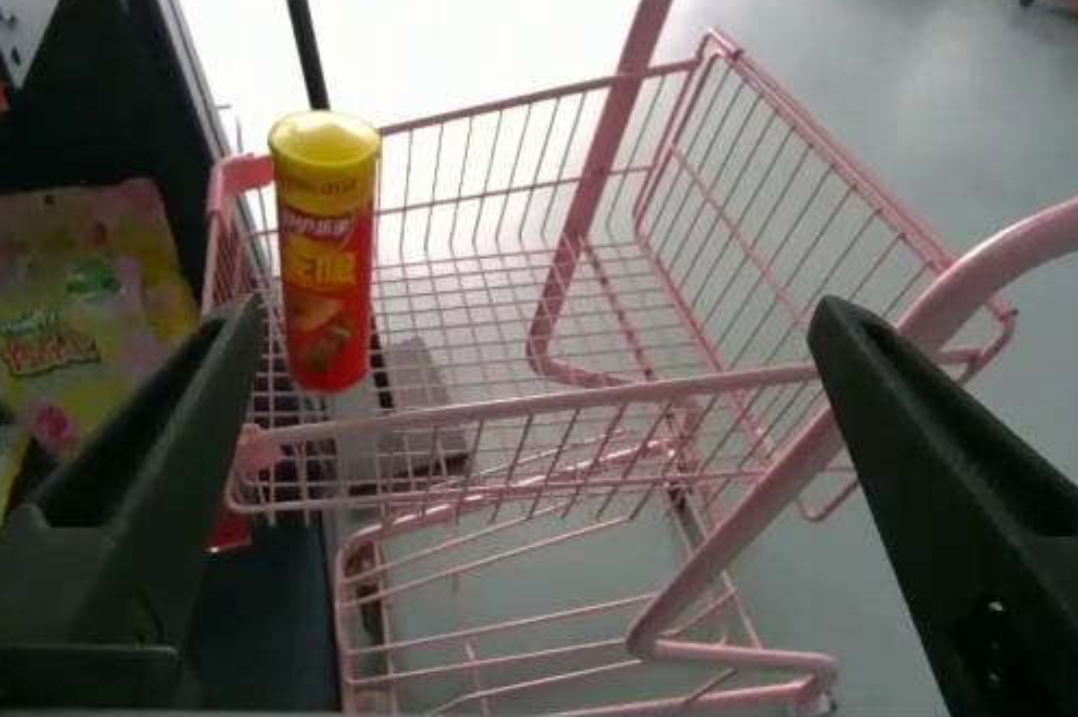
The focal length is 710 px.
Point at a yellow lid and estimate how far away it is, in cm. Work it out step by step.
Pixel: (324, 137)
Endpoints: (270, 140), (379, 140)
Size in the image = 379 - 270 = 109 px
Real size ≈ 6.6 cm
Depth = focal length × real size / size in the image = 710 × 6.6 / 109 = 43.0 cm
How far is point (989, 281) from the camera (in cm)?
35.2
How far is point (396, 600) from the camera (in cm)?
107.5
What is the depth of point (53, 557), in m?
0.072
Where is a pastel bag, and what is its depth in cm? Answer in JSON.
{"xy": [59, 300], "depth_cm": 54.7}
